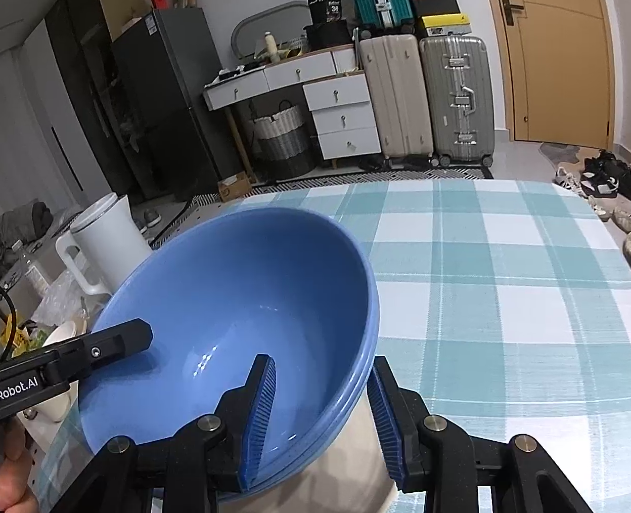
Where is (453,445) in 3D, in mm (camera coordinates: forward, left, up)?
(59, -34, -45)

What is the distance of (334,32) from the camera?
1.511 meters

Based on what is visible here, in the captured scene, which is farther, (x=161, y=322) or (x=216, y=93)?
(x=216, y=93)

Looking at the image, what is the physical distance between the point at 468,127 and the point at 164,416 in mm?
1943

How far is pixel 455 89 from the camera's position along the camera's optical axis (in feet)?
4.780

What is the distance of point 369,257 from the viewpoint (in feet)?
1.376

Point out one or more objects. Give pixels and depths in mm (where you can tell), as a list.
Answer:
- cream dish (315, 511)
- white kettle (107, 243): 597 mm
- checked tablecloth (507, 293): 301 mm

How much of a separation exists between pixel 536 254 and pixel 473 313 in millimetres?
146

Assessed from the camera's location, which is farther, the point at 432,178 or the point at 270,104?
the point at 270,104

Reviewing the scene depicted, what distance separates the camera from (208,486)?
0.161 ft

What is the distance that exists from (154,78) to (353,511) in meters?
2.589

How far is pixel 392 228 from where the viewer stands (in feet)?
1.513

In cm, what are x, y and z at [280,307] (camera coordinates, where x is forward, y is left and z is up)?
(21.1, 2.4, -3.5)

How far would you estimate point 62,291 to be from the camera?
677 mm

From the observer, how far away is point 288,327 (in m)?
0.201

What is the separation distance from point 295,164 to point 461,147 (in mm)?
1137

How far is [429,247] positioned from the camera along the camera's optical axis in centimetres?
40.3

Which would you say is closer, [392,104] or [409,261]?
[409,261]
